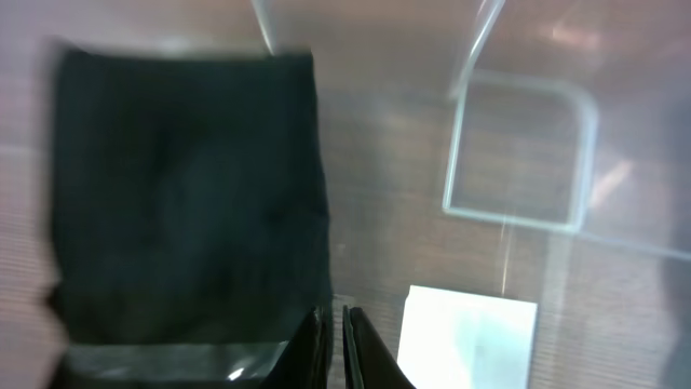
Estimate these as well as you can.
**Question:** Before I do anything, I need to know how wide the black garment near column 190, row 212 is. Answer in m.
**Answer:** Just about 0.107 m.

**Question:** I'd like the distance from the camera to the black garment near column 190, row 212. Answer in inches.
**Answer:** 5.6 in or so.

